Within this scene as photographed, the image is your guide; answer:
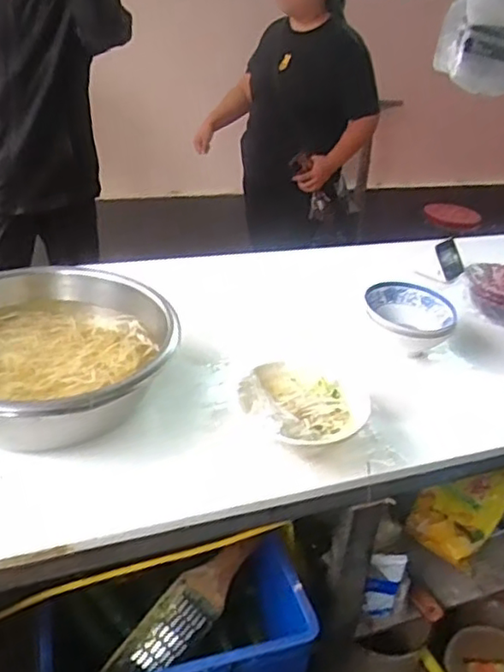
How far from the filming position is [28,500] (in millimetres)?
876

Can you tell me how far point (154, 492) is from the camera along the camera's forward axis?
0.925 m

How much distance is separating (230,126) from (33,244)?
88.3cm

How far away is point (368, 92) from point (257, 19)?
47.9 cm

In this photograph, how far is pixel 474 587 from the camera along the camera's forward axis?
1264mm

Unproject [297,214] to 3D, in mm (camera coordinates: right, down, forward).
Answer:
(168, -452, 2399)

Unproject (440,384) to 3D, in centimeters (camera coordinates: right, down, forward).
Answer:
(42.8, 11.0, 148.4)

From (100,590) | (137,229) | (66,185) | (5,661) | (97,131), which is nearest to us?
(100,590)

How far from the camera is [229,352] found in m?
1.780

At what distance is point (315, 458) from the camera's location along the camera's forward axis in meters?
0.964

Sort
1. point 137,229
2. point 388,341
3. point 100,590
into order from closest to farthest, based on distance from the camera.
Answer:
point 100,590 < point 388,341 < point 137,229

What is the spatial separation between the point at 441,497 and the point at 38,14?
1503 millimetres

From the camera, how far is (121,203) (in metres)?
2.559

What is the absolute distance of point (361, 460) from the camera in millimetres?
978

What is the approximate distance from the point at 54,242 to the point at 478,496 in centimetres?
144.6

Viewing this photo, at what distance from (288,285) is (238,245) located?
895 mm

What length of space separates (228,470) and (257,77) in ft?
5.928

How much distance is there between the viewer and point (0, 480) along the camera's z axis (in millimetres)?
871

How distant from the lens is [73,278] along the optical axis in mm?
1038

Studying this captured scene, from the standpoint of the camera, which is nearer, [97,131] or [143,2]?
[143,2]

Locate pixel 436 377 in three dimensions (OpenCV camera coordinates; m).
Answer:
(0.420, 0.094, 1.483)

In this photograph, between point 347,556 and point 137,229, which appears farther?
point 137,229

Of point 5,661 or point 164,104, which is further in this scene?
point 164,104
